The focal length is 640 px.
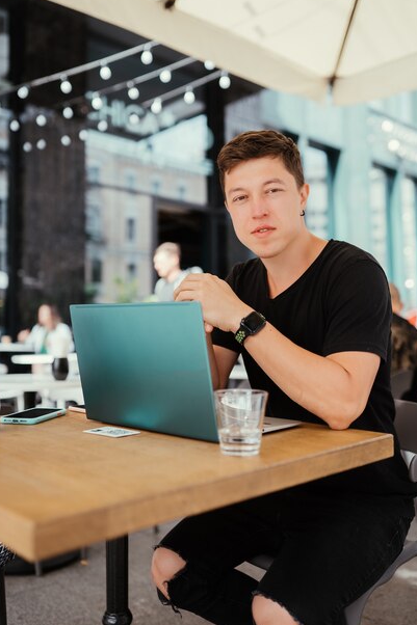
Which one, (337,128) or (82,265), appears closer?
(82,265)

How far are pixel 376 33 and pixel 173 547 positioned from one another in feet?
7.62

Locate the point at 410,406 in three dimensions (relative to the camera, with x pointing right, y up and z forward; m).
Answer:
(0.53, -0.25, 1.68)

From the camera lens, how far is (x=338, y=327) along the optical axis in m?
1.29

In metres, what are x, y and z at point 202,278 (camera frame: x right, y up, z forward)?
(-0.01, 0.07, 1.32)

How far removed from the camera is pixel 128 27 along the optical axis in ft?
7.55

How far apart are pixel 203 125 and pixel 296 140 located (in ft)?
4.42

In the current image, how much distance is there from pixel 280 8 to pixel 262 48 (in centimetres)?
18

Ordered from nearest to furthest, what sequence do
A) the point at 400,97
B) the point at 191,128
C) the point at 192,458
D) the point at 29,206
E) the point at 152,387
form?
1. the point at 192,458
2. the point at 152,387
3. the point at 29,206
4. the point at 191,128
5. the point at 400,97

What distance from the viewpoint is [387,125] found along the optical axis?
992 centimetres

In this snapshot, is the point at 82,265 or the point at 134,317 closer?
the point at 134,317

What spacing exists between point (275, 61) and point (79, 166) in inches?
192

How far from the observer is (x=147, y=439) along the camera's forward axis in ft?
3.81

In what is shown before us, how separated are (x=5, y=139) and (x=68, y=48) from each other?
131 centimetres

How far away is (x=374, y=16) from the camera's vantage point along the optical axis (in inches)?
106

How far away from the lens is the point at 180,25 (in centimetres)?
244

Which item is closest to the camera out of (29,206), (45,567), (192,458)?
(192,458)

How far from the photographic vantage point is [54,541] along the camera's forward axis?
2.33 ft

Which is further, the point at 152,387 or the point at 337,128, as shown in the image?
the point at 337,128

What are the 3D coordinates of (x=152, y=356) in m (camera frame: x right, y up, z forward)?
(-0.10, -0.08, 1.14)

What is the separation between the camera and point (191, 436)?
1.14m

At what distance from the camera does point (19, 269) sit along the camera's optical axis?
22.5 feet

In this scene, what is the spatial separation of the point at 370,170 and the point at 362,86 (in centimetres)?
698
